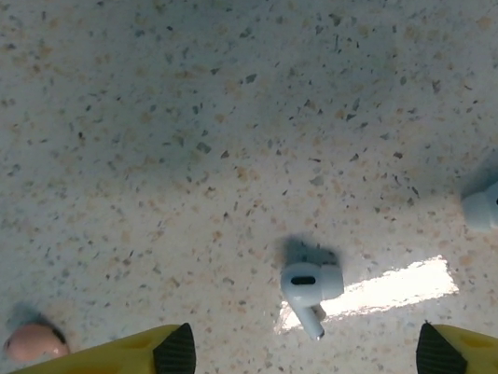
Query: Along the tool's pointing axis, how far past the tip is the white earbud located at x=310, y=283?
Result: 31 millimeters
